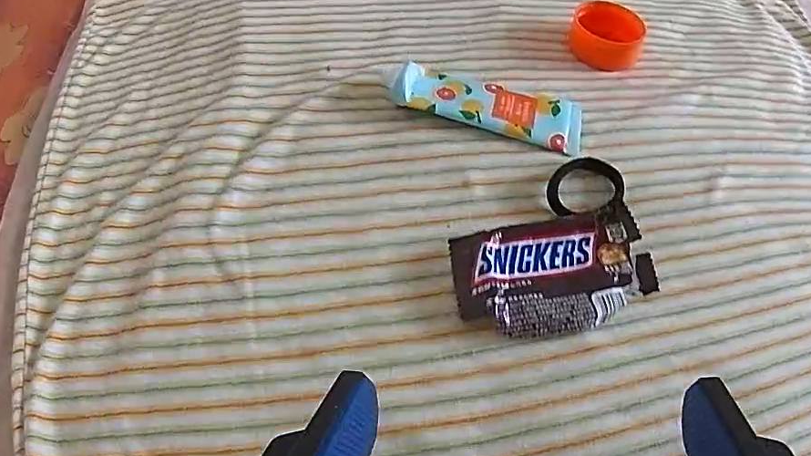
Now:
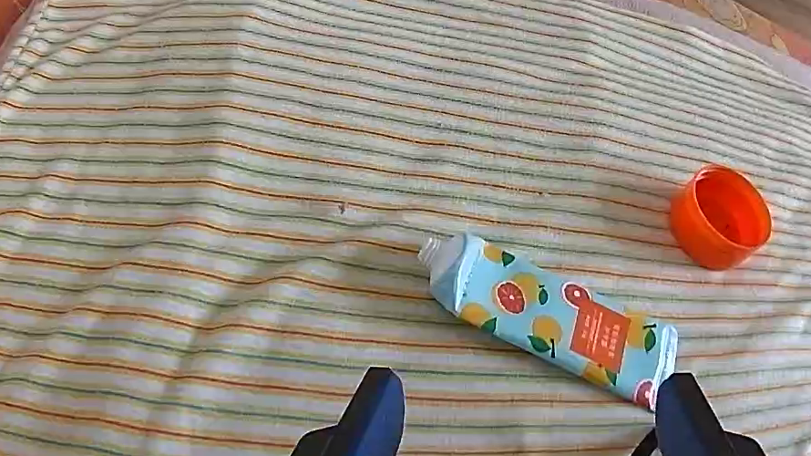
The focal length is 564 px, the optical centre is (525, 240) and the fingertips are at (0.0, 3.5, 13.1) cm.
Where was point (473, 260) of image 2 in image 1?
[415, 75]
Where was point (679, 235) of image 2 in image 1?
[575, 51]
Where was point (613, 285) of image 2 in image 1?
[525, 84]
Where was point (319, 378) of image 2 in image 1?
[325, 159]
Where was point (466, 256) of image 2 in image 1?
[408, 71]
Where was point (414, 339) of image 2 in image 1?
[385, 129]
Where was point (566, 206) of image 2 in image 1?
[485, 46]
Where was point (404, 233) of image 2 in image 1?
[371, 75]
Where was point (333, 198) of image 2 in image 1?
[322, 67]
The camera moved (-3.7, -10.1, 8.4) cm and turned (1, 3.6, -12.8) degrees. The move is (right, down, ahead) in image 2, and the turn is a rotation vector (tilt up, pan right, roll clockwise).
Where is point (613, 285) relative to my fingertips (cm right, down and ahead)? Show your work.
Match in image 1: (525, 84)
Lens distortion: small
Without the rotation = (525, 84) rotated by (-1, -3.6, 12.8) degrees = (523, 94)
Parallax in y = 94 - 285 = -191 px
Pixels from centre = 94 - 240 = -146 px
Depth = (focal length * move down - pixels from centre * move ahead) / parallax = (564 * (-10.1) - (-146) * 8.4) / (-191) = (-5696.4 - (-1226.4)) / (-191) = -4470 / (-191) = 23.4 cm
Right of the camera = (x - centre x) * depth / focal length = (613 - 525) * 23.4 / 564 = 3.7 cm
Down from the camera = (y - centre y) * depth / focal length = (285 - 240) * 23.4 / 564 = 1.9 cm
From the fingertips = (right, down, depth) - fingertips = (3.7, 1.9, 23.4) - (0.0, 3.5, 13.1) = (3.7, -1.6, 10.3) cm
Between the fingers? no
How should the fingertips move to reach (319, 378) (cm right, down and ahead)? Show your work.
Match in image 1: (325, 159)
Lens distortion: too large to triangulate
Estimated depth ≈ 16.8 cm
Right of the camera ≈ -6.6 cm
Down from the camera ≈ 4.4 cm
From the fingertips = (right, down, depth) - fingertips = (-6.6, 4.4, 16.8) - (0.0, 3.5, 13.1) = (-6.6, 0.9, 3.7) cm
Between the fingers? no
